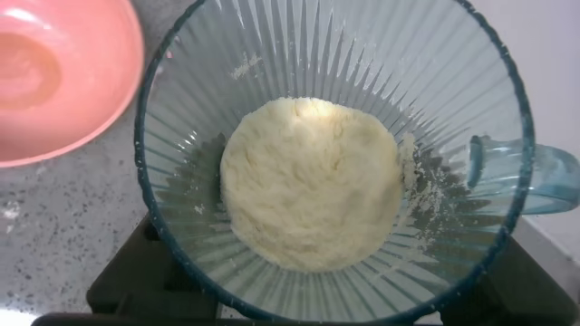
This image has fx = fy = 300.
How far does the camera sit from the pink bowl?
=> 8.5 inches
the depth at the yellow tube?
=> I can't answer that: there isn't a yellow tube in the photo.
So how far is the spot at pixel 109,258 from the spot at pixel 517,34?
=> 21.3 inches
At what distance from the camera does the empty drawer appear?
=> The camera can't see the empty drawer from here.
